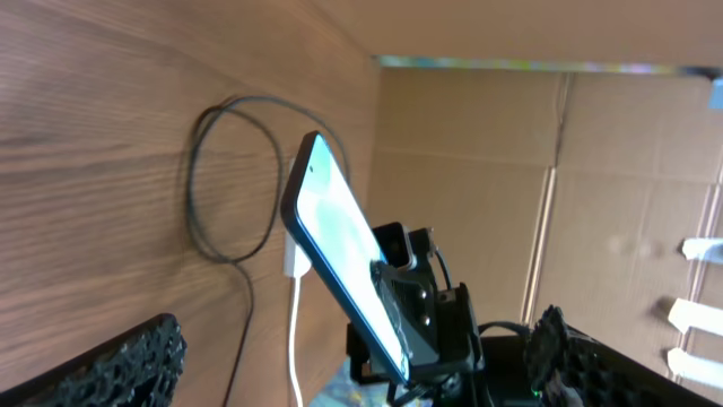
1. Give me the range from the camera to the point at column 410, row 133.
A) 94 centimeters
B) 342 centimeters
C) 179 centimeters
D) 653 centimeters
A
2. which one closer to camera, the point at column 78, row 150 or the point at column 411, row 335?
A) the point at column 411, row 335
B) the point at column 78, row 150
A
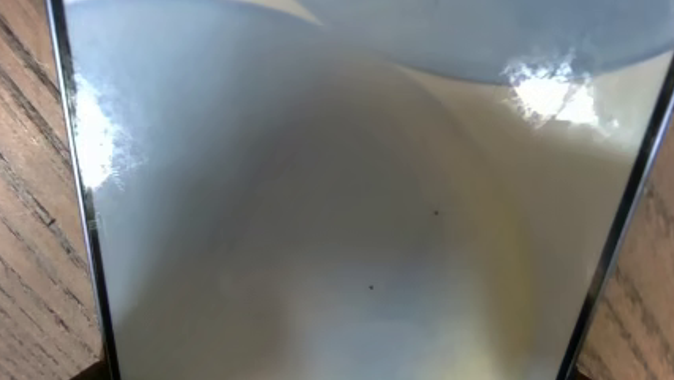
3. Give me the range from the camera to the point at column 124, row 165.
A) 14 centimeters
B) 7 centimeters
B
